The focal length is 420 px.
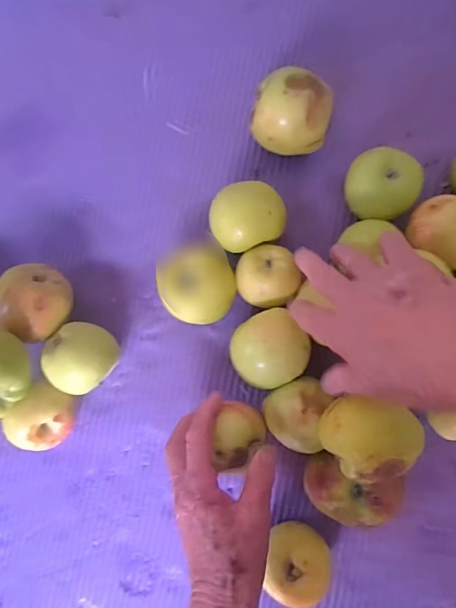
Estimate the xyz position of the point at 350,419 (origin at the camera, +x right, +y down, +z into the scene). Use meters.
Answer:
(0.084, 0.079, 0.291)

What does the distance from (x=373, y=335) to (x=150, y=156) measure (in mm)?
295

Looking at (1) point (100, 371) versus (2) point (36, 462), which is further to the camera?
(2) point (36, 462)

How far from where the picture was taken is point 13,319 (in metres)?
0.369

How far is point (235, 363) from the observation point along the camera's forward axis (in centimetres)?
35.3

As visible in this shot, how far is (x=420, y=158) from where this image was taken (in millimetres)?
388

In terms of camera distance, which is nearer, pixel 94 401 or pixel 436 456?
pixel 436 456

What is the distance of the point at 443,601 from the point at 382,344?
0.946ft

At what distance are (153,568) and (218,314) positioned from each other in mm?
249

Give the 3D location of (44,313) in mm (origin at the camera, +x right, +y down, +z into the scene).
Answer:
(-160, 8, 372)

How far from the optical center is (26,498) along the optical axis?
42.2 centimetres

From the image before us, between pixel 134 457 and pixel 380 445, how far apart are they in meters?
0.234

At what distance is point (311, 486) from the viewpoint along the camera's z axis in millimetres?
338

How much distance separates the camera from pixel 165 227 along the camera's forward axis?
0.418 m

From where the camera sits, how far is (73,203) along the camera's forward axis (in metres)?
0.429

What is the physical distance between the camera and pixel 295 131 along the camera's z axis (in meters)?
0.352

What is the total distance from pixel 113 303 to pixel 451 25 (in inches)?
16.58

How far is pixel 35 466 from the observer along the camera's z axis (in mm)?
419

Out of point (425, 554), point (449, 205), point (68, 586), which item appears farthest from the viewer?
point (68, 586)

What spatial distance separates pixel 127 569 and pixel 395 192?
0.417 metres

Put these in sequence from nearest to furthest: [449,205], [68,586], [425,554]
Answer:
1. [449,205]
2. [425,554]
3. [68,586]

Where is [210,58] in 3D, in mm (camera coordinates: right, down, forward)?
(-17, -239, 413)

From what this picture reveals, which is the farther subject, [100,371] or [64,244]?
[64,244]
